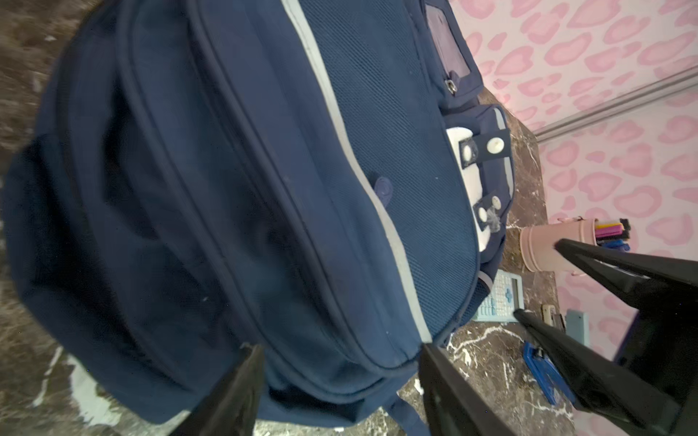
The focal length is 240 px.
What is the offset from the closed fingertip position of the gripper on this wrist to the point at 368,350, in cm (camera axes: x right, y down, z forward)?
(1.5, 1.1, 2.7)

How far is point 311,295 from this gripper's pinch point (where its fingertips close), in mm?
31

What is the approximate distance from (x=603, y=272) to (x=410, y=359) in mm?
175

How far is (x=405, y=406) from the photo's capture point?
27.9 centimetres

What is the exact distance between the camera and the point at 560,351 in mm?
174

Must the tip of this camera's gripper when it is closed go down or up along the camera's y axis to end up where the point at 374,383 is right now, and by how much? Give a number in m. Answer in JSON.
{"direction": "down", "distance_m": 0.043}

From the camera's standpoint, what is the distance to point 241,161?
0.11 metres

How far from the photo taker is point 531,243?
0.51m

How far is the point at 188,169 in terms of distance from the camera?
103 mm

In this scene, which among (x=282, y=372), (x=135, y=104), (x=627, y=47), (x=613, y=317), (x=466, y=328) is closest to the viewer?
(x=135, y=104)

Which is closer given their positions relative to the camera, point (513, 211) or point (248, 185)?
point (248, 185)

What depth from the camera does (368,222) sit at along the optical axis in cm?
13.0

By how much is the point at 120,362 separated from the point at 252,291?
0.09 metres

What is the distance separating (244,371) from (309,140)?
0.305 ft

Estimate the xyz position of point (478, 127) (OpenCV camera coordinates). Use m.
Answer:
(0.145, -0.088, 0.254)

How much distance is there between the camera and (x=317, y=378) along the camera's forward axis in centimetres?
12.3

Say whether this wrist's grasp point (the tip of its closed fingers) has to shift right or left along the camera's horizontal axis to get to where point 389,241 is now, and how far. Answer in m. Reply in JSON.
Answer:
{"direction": "right", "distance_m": 0.028}

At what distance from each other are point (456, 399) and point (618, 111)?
2.974ft

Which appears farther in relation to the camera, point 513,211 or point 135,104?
point 513,211

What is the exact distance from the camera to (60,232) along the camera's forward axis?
120mm

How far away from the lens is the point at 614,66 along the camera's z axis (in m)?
0.53

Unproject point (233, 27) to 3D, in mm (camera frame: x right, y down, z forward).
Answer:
(-46, -78, 106)

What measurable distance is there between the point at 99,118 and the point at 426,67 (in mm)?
235

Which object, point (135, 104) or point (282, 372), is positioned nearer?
point (135, 104)

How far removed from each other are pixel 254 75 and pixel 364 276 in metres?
0.10

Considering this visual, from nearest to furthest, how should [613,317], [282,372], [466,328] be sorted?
[282,372] < [466,328] < [613,317]

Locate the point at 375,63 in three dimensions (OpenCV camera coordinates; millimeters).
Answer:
(24, -97, 163)
